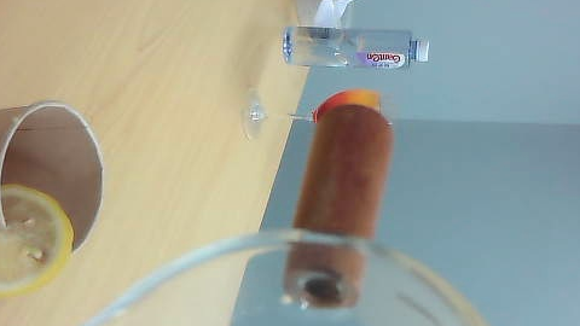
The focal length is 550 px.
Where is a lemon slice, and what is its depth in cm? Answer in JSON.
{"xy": [23, 255], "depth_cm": 23.7}
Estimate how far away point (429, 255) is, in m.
2.106
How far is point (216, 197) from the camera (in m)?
0.683
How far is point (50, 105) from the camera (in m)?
0.258
